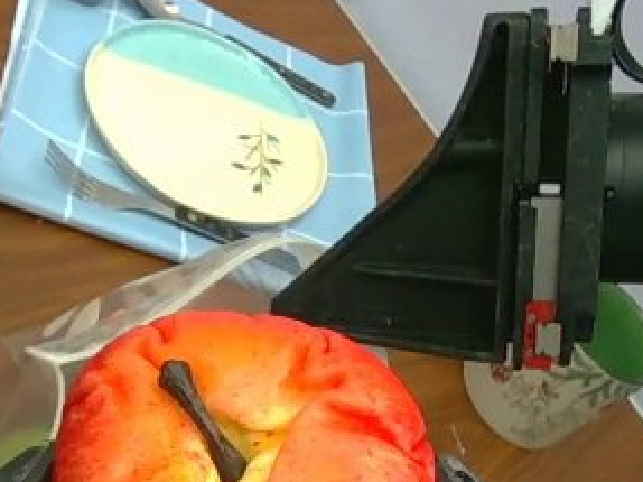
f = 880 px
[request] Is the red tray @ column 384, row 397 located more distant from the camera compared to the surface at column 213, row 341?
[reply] No red tray in view
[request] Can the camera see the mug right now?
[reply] Yes
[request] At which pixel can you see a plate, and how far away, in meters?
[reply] column 204, row 122, 0.70 m
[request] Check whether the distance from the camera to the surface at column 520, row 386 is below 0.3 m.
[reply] No
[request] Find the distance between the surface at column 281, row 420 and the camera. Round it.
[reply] About 0.12 m
